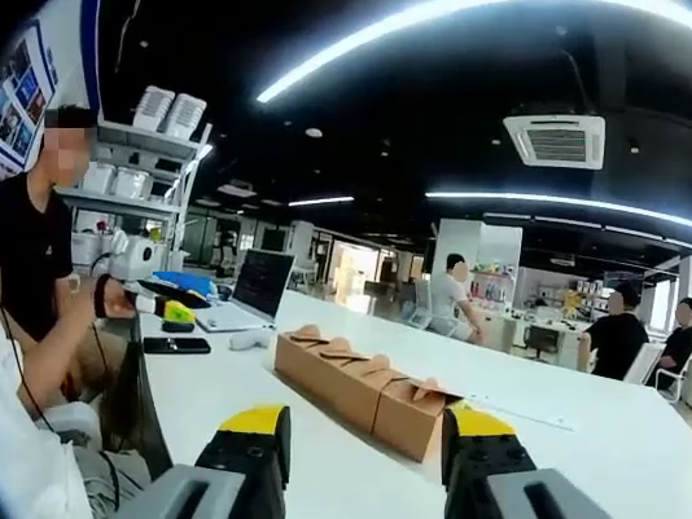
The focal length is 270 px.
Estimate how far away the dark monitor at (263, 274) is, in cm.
100.2
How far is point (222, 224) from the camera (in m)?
5.23
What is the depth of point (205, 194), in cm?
506.7
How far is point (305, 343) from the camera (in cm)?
53.4
